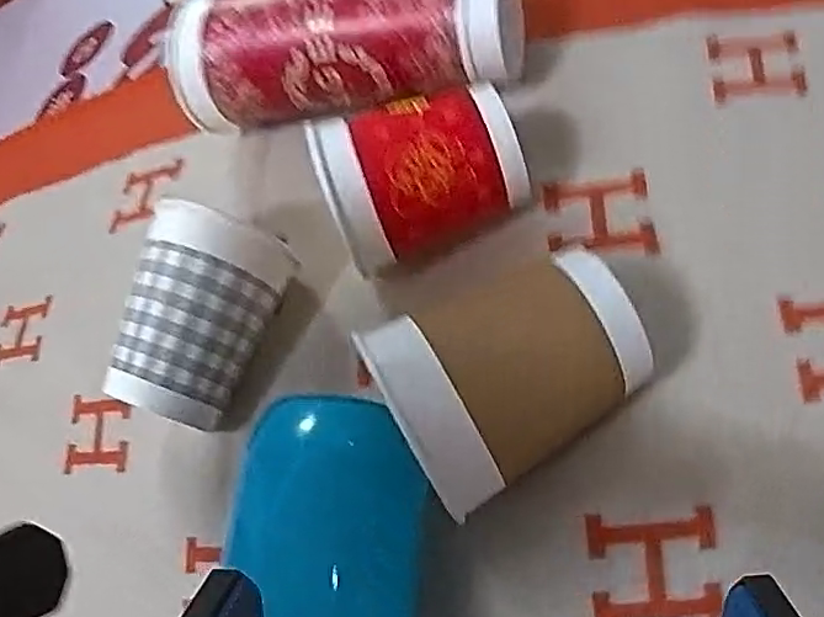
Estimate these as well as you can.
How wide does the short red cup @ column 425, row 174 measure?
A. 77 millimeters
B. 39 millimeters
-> A
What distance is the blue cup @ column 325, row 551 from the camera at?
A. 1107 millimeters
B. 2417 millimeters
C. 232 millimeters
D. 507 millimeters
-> C
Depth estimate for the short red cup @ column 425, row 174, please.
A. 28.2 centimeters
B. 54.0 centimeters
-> A
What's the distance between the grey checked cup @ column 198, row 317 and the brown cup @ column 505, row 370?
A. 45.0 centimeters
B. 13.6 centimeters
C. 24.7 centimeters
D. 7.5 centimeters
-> B
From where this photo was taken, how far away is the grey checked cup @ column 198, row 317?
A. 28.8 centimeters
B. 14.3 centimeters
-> A
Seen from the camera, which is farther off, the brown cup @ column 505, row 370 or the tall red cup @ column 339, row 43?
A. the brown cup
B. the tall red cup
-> B
